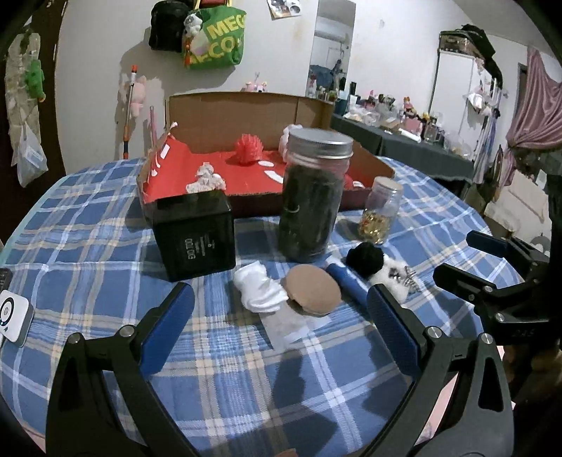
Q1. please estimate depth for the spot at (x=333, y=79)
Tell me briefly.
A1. Approximately 121.5 cm.

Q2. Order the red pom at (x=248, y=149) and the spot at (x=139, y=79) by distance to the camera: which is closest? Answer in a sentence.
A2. That would be the red pom at (x=248, y=149).

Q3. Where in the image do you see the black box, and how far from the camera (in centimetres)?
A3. (x=193, y=236), 16.8 cm

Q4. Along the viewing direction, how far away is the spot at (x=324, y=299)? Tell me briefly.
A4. Approximately 17.6 cm.

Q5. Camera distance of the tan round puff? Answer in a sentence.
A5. That's 17.9 cm.

